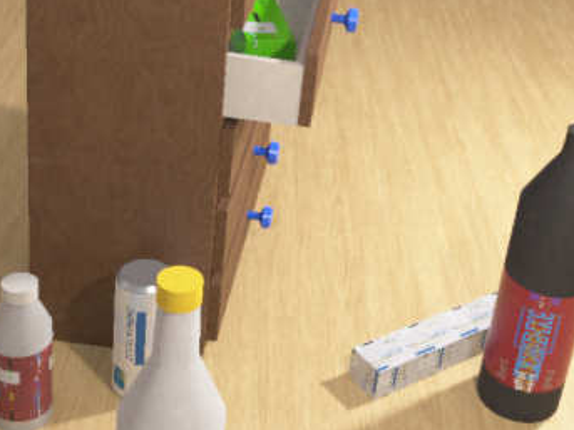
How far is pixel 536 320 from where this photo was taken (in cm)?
100.3

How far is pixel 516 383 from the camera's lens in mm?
1046

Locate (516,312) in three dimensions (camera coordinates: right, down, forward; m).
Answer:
(0.221, 0.094, 1.012)

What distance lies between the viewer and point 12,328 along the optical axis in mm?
948

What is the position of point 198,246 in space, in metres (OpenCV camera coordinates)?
(-0.085, 0.030, 1.040)

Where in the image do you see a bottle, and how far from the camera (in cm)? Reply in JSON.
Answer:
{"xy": [546, 283], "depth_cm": 98.0}

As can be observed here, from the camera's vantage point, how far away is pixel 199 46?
3.054 ft

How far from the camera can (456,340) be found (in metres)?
1.114

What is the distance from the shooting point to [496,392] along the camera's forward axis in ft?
3.496

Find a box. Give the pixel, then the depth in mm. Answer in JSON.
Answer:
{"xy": [422, 348], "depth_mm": 1097}

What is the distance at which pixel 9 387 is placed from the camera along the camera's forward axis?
38.38 inches

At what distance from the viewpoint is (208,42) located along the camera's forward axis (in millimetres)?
928
